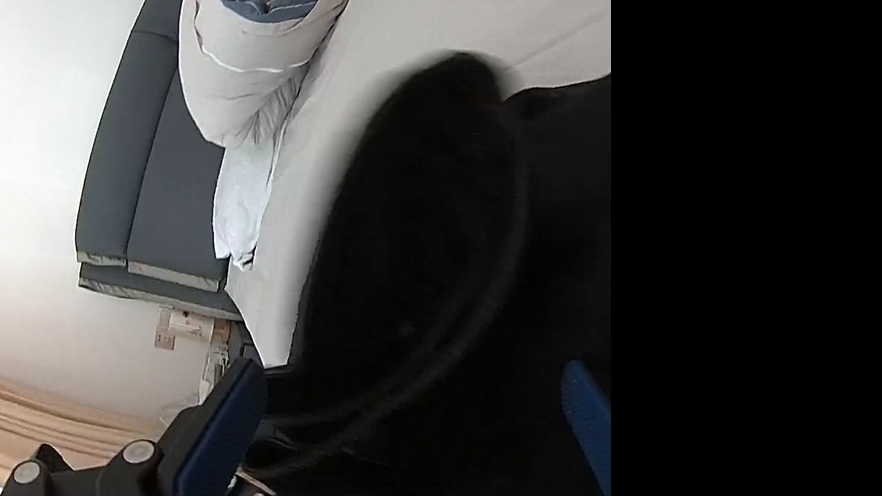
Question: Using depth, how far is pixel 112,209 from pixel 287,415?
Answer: 160.8 centimetres

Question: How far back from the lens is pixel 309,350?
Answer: 13.2 centimetres

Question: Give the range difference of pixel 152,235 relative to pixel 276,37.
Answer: 82.9 centimetres

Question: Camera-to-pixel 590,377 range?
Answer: 8.6 centimetres

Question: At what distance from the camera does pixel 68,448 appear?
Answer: 137.1 centimetres

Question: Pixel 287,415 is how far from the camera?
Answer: 13.3 centimetres

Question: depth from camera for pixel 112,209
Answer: 155.6 centimetres

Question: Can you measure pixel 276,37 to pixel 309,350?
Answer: 74.8 centimetres

